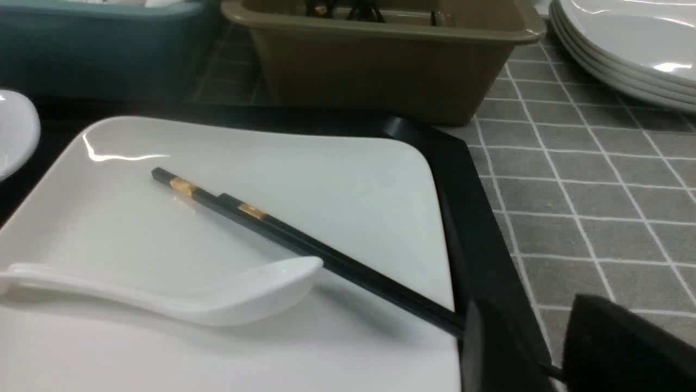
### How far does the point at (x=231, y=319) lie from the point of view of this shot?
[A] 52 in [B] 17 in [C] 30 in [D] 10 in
[D] 10 in

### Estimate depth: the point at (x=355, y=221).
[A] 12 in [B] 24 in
[A] 12 in

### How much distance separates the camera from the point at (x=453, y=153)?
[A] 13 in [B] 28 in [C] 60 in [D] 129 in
[A] 13 in

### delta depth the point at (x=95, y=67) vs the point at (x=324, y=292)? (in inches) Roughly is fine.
4 in

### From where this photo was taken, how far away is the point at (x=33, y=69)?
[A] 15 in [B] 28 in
[A] 15 in

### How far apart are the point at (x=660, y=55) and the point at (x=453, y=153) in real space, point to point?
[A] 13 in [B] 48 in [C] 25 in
[A] 13 in

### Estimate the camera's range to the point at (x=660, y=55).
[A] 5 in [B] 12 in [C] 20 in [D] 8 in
[C] 20 in

